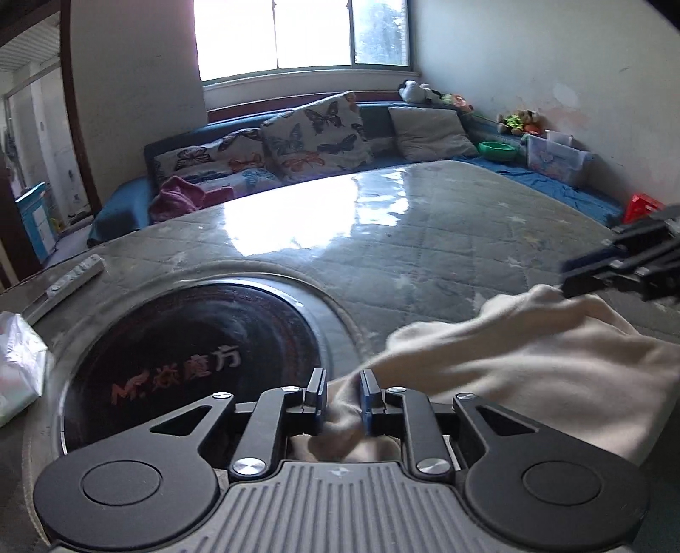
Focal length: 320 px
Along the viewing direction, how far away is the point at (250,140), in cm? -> About 152.0 cm
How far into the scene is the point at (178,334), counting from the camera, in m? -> About 0.242 m
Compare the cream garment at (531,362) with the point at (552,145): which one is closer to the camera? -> The cream garment at (531,362)
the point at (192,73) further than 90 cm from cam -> Yep
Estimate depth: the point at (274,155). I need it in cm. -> About 160.6 cm
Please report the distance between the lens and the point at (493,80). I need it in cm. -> About 185.1 cm
